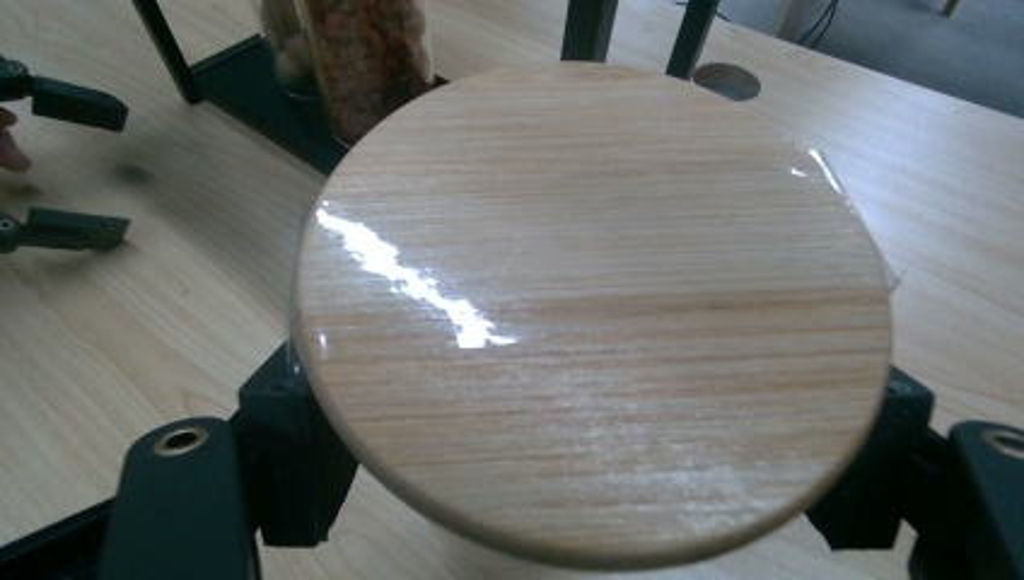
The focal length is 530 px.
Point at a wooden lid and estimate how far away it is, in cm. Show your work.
Location: (592, 351)
Opposite edges: (300, 258), (885, 375)
Apparent size = √((885 − 300)² + (375 − 258)²) = 597 px
Real size ≈ 7.7 cm
Depth = focal length × real size ÷ apparent size = 530 × 7.7 ÷ 597 = 6.8 cm
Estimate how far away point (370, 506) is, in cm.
22.6
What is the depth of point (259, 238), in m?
0.308
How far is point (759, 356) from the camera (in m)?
0.066
